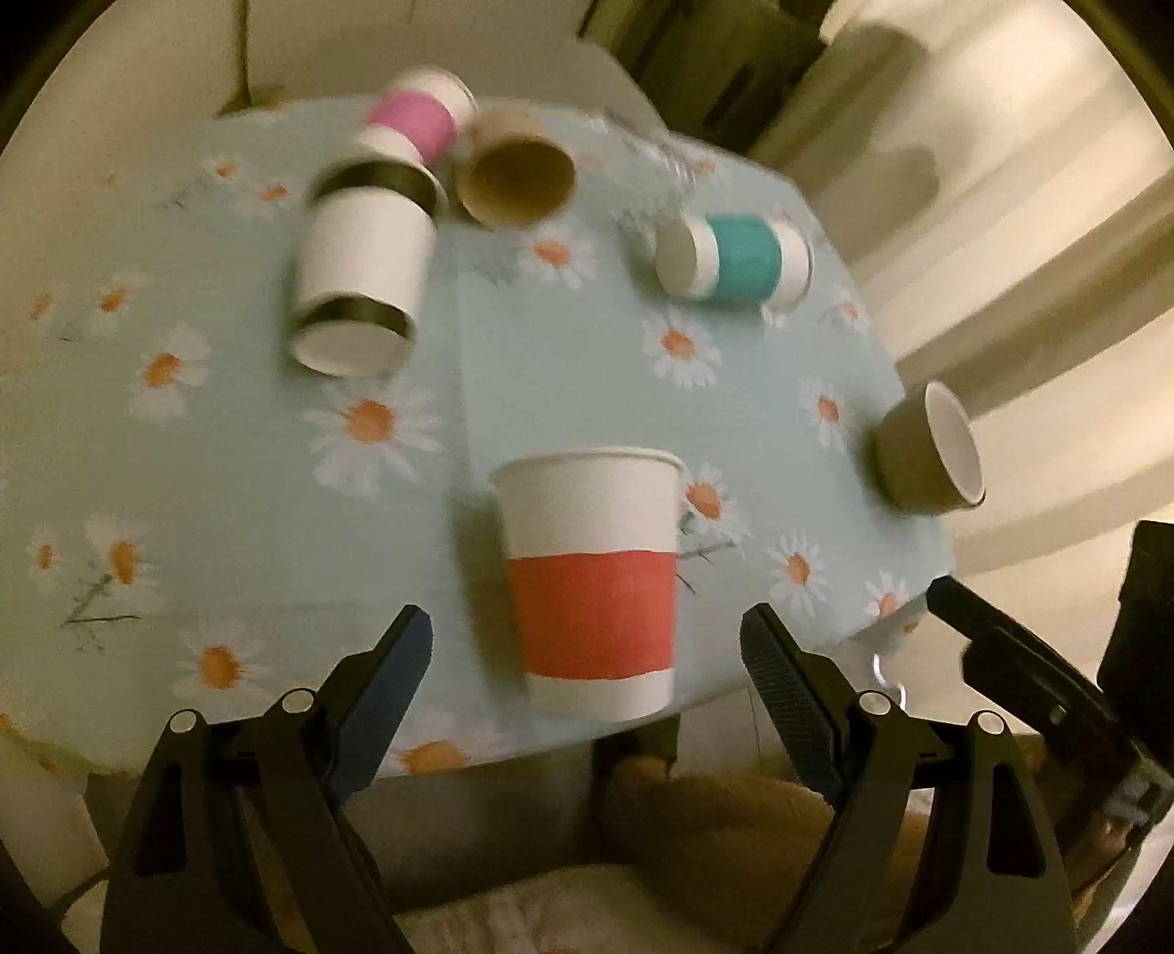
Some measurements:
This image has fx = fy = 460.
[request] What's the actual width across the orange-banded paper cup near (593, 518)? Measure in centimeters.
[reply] 5.7
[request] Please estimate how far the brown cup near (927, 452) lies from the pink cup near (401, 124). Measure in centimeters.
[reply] 39.6
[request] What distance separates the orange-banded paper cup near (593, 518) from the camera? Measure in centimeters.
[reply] 14.2
